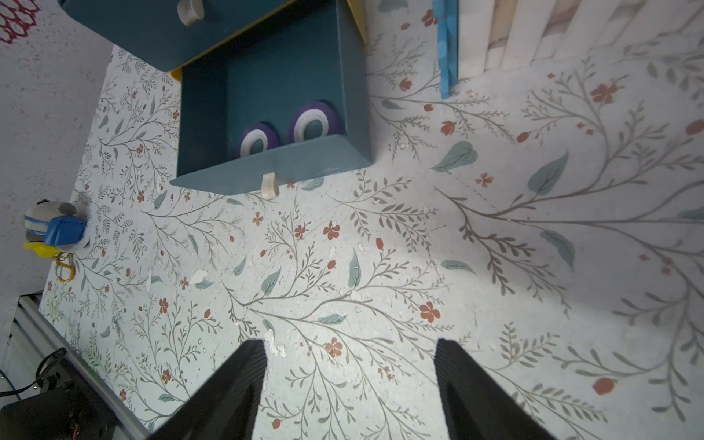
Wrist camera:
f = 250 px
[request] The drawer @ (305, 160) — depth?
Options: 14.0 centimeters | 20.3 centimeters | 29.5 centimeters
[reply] 20.3 centimeters
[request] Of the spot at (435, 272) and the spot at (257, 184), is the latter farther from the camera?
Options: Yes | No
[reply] Yes
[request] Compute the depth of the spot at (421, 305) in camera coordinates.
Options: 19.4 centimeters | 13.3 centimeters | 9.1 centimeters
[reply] 19.4 centimeters
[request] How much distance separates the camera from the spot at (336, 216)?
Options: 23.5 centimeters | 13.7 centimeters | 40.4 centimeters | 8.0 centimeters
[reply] 23.5 centimeters
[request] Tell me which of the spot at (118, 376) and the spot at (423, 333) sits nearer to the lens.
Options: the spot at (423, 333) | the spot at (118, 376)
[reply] the spot at (423, 333)
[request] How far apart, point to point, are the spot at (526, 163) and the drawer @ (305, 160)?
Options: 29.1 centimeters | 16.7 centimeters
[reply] 16.7 centimeters
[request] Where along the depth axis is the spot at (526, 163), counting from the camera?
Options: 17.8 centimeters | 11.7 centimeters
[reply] 17.8 centimeters
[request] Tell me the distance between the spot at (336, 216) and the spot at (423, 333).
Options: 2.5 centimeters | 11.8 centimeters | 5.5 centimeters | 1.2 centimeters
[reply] 11.8 centimeters
